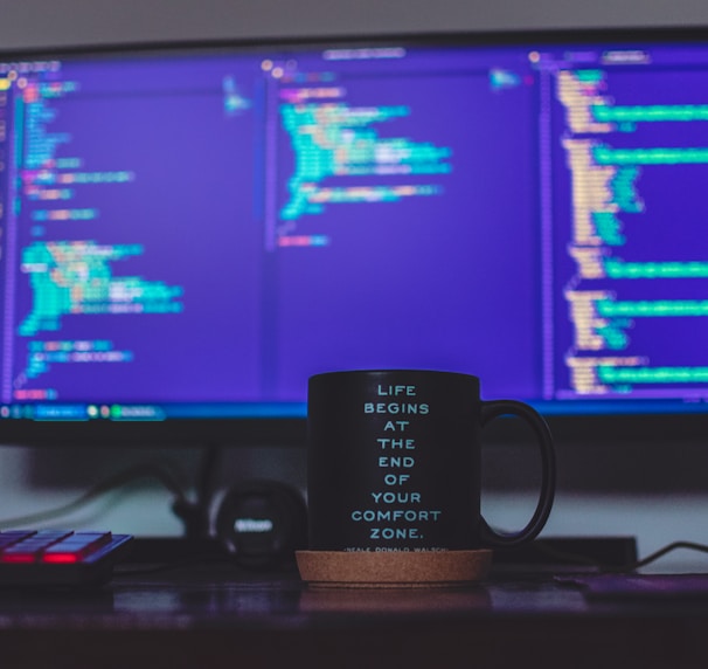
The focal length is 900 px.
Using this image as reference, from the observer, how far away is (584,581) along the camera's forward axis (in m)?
0.50

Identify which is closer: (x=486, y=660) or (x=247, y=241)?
(x=486, y=660)

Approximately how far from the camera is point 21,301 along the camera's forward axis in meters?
0.78

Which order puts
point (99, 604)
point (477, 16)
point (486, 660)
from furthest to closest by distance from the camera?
1. point (477, 16)
2. point (99, 604)
3. point (486, 660)

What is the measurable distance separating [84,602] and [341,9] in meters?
0.68

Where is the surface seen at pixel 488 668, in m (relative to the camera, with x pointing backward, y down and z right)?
(-0.34, 0.13, 0.05)

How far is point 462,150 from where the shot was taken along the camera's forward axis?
772 millimetres

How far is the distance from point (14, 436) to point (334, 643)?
51cm

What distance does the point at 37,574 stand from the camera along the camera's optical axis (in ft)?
1.55

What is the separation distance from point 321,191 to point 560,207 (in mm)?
202

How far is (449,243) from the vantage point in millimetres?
761

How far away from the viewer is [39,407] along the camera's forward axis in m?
0.77

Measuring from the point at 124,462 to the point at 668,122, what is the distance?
585mm

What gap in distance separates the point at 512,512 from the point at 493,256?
0.81 ft

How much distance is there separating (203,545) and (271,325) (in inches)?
8.1

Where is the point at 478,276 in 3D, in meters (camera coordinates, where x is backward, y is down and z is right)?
(-0.75, -0.05, 0.10)

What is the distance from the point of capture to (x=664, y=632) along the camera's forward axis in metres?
0.35

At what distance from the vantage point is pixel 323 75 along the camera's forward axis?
2.59ft

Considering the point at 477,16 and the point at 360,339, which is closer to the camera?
the point at 360,339

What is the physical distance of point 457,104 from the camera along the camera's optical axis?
0.78 metres

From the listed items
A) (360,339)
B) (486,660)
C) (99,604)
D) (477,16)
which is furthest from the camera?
(477,16)

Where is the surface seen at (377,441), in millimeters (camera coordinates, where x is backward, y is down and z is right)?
(-495, 59, 13)

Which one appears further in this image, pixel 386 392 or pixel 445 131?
pixel 445 131
